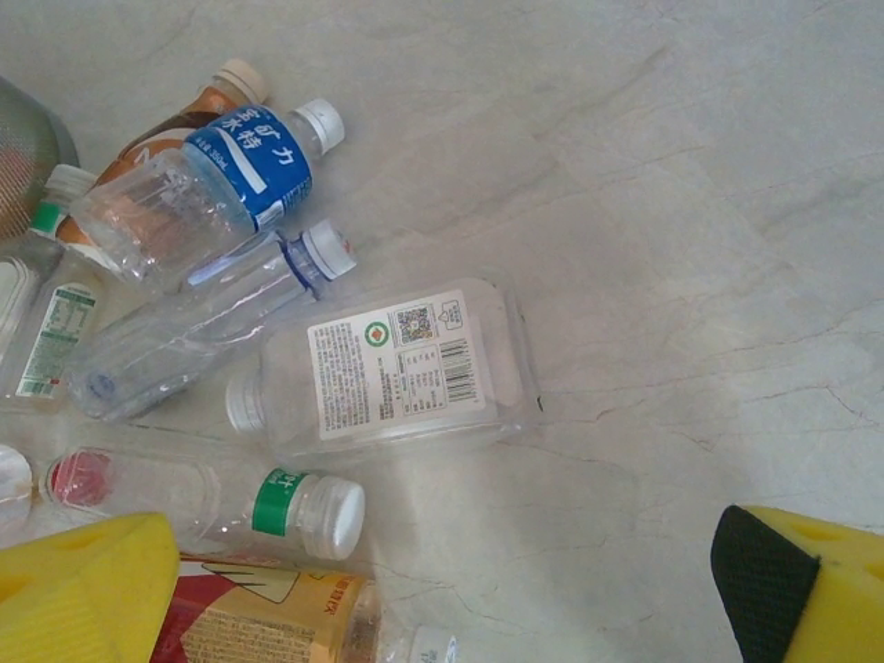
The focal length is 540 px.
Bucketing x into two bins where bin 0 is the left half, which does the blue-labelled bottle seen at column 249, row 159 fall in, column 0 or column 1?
column 0

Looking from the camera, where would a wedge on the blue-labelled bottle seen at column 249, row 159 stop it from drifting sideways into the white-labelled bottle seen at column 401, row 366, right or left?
right

